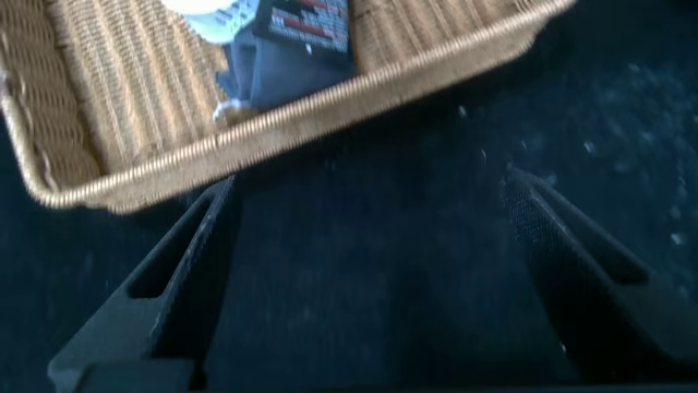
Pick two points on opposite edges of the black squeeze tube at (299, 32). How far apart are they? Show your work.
Physical size ≈ 7.6 cm
Edge pixels: (253, 32), (349, 32)
Size in the image = 349 - 253 = 96 px
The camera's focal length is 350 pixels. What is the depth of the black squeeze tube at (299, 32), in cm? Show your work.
Distance from the camera = focal length * physical size / size in the image = 350 * 7.6 / 96 = 27.7 cm
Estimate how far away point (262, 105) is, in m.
0.27
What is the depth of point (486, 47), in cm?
24.9
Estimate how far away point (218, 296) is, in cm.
9.7
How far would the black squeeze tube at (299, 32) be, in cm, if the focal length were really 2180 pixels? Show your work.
Distance from the camera = focal length * physical size / size in the image = 2180 * 7.6 / 96 = 172.6 cm
